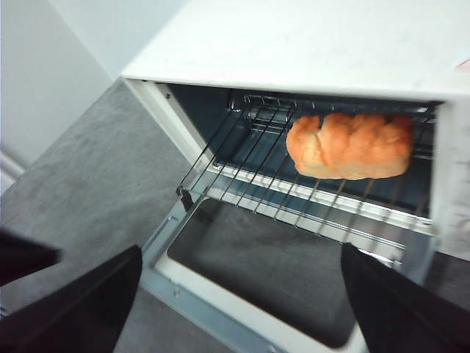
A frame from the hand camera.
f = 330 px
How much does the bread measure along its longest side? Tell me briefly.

10.7 cm or so.

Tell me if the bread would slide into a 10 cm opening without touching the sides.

Yes

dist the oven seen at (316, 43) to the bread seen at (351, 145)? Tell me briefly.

Estimated: 8.9 cm.

